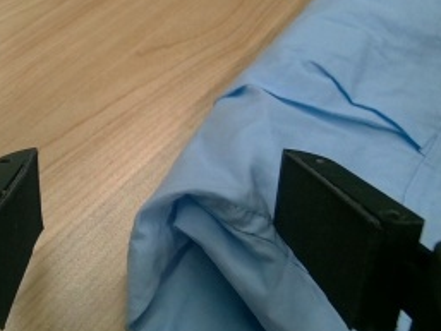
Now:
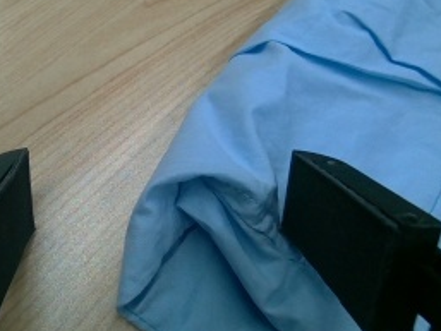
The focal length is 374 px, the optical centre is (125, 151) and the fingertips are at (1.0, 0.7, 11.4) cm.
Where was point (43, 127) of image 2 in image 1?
[50, 166]
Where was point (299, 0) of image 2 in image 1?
[272, 51]
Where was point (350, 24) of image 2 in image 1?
[316, 72]
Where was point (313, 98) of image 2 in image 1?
[289, 134]
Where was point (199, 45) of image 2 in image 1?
[186, 91]
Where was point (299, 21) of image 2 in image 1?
[272, 69]
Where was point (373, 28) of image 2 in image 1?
[335, 75]
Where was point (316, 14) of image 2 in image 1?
[287, 63]
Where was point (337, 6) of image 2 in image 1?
[304, 56]
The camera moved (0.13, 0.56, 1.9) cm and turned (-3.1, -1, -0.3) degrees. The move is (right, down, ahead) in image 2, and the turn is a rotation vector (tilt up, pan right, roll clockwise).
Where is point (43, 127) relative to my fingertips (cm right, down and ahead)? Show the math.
Match in image 1: (50, 166)
Lens distortion: small
With the camera's turn undone = (50, 166) rotated by (3.1, 1, 0.3) degrees = (57, 145)
Parallax in y = 145 - 127 = 18 px
Pixels from centre = 145 - 151 = -6 px
Depth = (focal length * move down - pixels from centre * move ahead) / parallax = (374 * 0.56 - (-6) * 1.9) / 18 = (209.44 - (-11.4)) / 18 = 220.84 / 18 = 12.3 cm
Right of the camera = (x - centre x) * depth / focal length = (43 - 125) * 12.3 / 374 = -2.7 cm
Down from the camera = (y - centre y) * depth / focal length = (127 - 151) * 12.3 / 374 = -0.8 cm
Offset = (right, down, depth) - fingertips = (-2.7, -0.8, 12.3) - (1.0, 0.7, 11.4) = (-3.7, -1.5, 0.9) cm
If I closed now, would that point be between the fingertips? maybe
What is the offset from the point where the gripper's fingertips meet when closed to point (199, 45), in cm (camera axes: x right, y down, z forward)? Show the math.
Match in image 1: (186, 91)
Lens distortion: small
With the camera's turn undone = (186, 91) rotated by (3.1, 1, 0.3) degrees = (194, 70)
Parallax in y = 70 - 45 = 25 px
Pixels from centre = 70 - 151 = -81 px
Depth = (focal length * move down - pixels from centre * move ahead) / parallax = (374 * 0.56 - (-81) * 1.9) / 25 = (209.44 - (-153.9)) / 25 = 363.34 / 25 = 14.5 cm
Right of the camera = (x - centre x) * depth / focal length = (199 - 125) * 14.5 / 374 = 2.9 cm
Down from the camera = (y - centre y) * depth / focal length = (45 - 151) * 14.5 / 374 = -4.1 cm
Offset = (right, down, depth) - fingertips = (2.9, -4.1, 14.5) - (1.0, 0.7, 11.4) = (1.9, -4.8, 3.1) cm
If I closed now, would that point be between the fingertips? no
